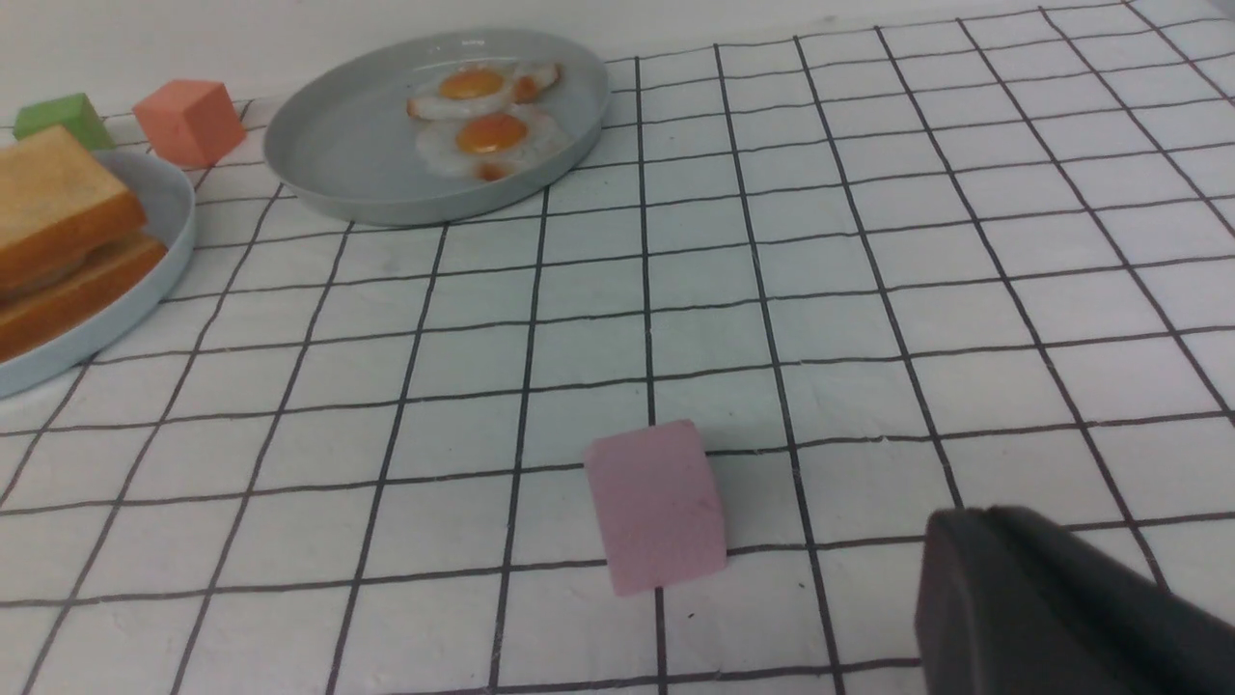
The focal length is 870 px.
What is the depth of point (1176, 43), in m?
0.465
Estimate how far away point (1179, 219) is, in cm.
36.0
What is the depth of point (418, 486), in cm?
30.6
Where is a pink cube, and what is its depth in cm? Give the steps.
Position in the image: (656, 506)
Endpoints: (640, 429), (676, 583)
Span in pixels = √((676 − 640)² + (583 − 429)²) = 158 px
True span ≈ 4.7 cm
Depth = focal length × true span ÷ span in pixels = 870 × 4.7 ÷ 158 = 25.9 cm
